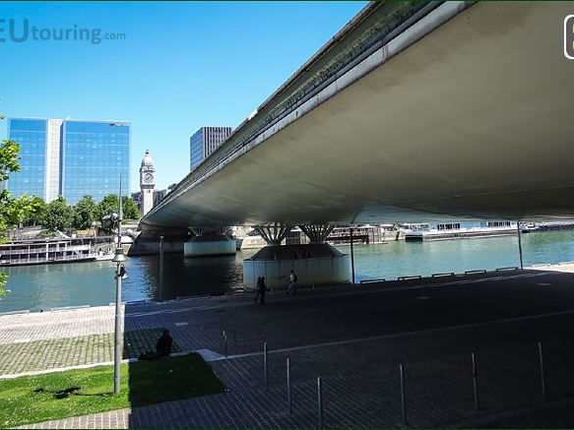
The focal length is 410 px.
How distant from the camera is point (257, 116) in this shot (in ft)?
43.8

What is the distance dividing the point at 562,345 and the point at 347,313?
9.02m

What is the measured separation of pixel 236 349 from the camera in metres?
14.0

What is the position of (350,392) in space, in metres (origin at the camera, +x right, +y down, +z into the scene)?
(1.50, 4.21, 9.81)

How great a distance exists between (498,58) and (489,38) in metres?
0.45

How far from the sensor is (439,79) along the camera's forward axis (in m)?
6.15

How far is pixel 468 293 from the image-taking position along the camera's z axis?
24.1 metres

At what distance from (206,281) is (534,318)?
3521 centimetres

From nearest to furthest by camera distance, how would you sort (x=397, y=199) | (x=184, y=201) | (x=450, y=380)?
(x=450, y=380)
(x=397, y=199)
(x=184, y=201)

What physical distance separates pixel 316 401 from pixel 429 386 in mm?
2836

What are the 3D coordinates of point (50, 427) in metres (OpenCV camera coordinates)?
(-4.70, 4.24, 8.34)

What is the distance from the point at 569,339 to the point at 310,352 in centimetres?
841

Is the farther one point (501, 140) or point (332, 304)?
point (332, 304)

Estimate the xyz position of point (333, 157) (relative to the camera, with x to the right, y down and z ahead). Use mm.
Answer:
(1277, -1571, 11378)

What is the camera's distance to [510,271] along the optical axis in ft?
111

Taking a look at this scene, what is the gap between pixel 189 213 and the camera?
42111 millimetres

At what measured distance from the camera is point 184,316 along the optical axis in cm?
2053

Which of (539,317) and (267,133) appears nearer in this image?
(267,133)

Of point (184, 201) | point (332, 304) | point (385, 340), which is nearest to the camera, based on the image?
point (385, 340)

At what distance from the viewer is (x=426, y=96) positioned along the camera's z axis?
675 cm

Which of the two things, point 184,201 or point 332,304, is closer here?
point 332,304

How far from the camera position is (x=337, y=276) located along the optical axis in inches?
1448

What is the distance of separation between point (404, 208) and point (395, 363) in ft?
35.5
